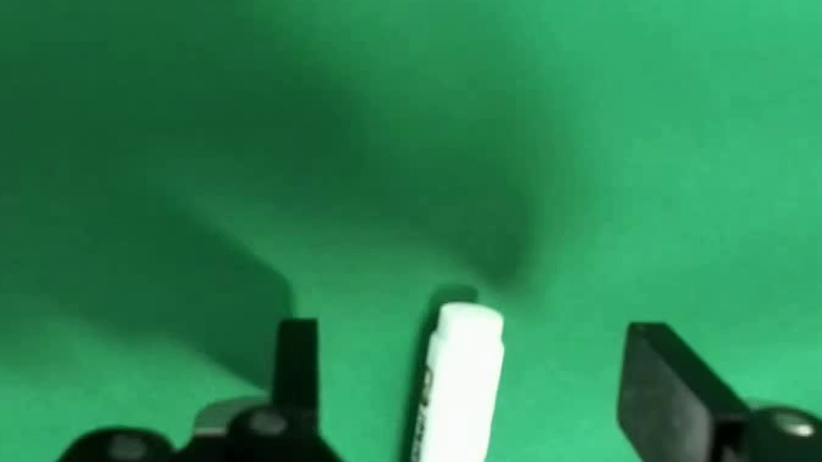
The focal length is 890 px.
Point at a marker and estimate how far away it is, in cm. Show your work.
Position in the image: (465, 351)
Edges: (416, 424), (488, 436)
Apparent size = √((488 − 416)² + (436 − 424)²) = 73 px
True size ≈ 1.7 cm
Depth = focal length × true size / apparent size = 890 × 1.7 / 73 = 20.7 cm
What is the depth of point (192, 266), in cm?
17.3
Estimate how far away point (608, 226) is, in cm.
20.6
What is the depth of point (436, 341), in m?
0.20
